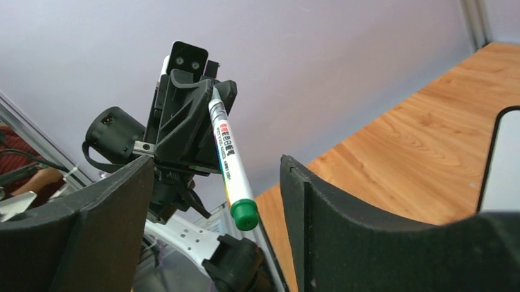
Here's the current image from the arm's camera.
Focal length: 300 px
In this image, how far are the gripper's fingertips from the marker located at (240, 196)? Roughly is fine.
4 cm

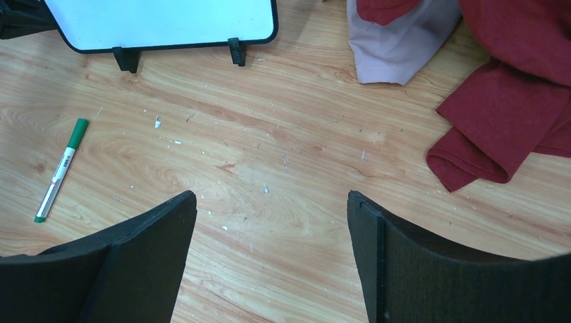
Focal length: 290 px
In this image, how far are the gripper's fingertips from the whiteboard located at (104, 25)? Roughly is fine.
37 cm

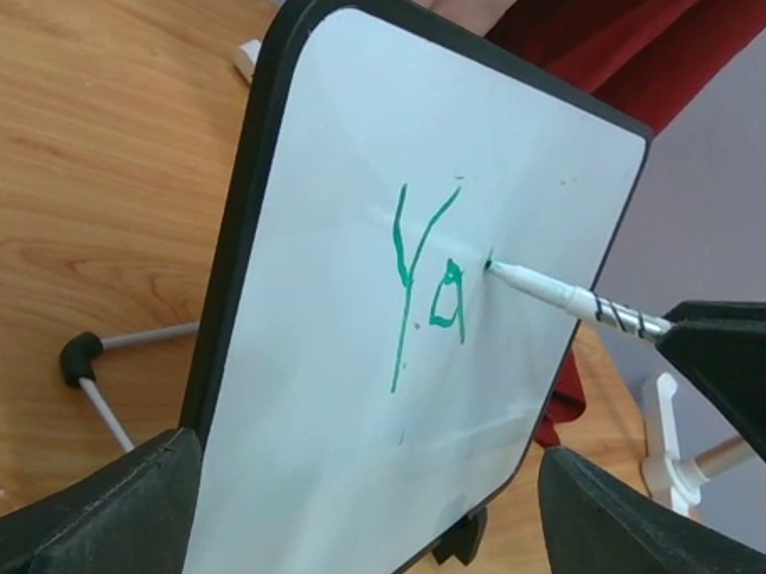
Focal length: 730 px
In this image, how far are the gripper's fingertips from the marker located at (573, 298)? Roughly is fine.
12 cm

